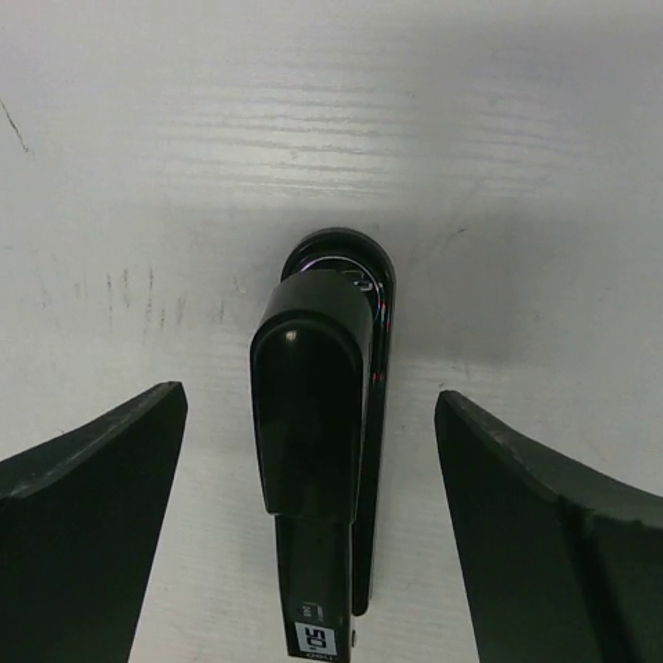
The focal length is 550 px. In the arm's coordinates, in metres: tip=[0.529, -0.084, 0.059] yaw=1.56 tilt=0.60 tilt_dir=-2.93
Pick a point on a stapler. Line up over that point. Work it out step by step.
Stapler: at (321, 399)
Where the gripper would land: (307, 400)
Gap right in the image ~ 0.007 m
Gap up in the image ~ 0.009 m
Image right, in the arm's axes = (cos(yaw), sin(yaw)) = (cos(1.56), sin(1.56)) = (0.011, 1.000)
Image up, in the arm's axes = (-sin(yaw), cos(yaw)) = (-1.000, 0.011)
Move = gap right * image right + gap up * image up = 0.007 * (0.011, 1.000) + 0.009 * (-1.000, 0.011) = (-0.009, 0.007) m
New position = tip + move = (0.529, -0.084) + (-0.009, 0.007) = (0.520, -0.077) m
Length of the move = sqrt((-0.009)**2 + 0.007**2) = 0.011 m
Lined up before the move (within 0.02 m)? 0.011 < 0.02, so yes
